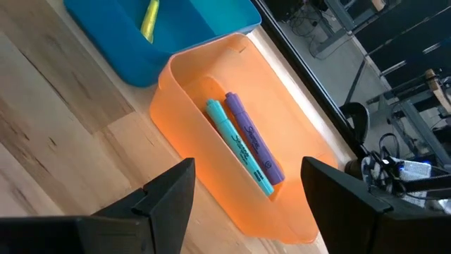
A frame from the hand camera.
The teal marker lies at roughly 25 cm from the camera.
